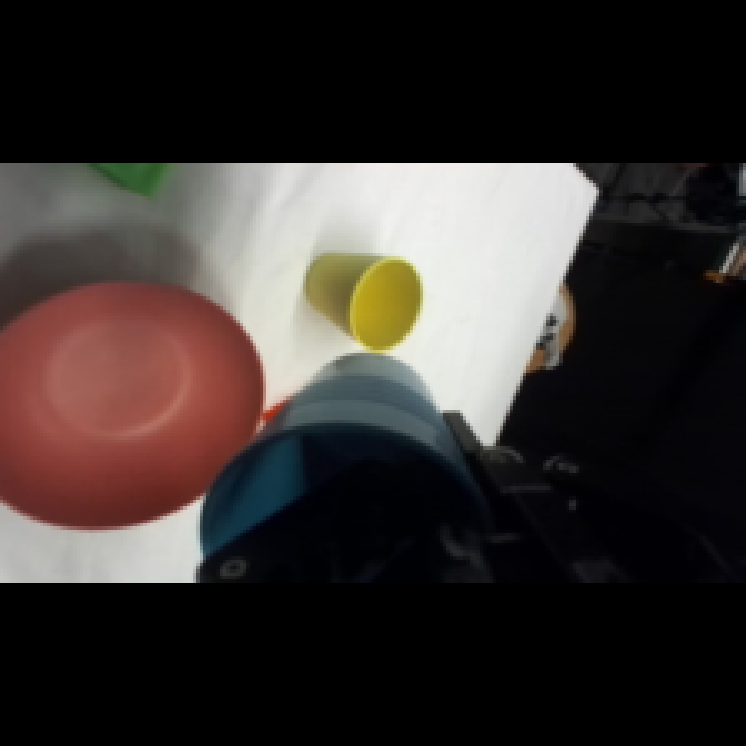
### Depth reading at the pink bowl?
11.9 inches.

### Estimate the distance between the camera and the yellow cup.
15.3 inches.

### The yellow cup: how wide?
3.8 inches.

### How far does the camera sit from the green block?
8.8 inches.

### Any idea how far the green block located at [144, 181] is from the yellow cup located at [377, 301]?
8.4 inches.

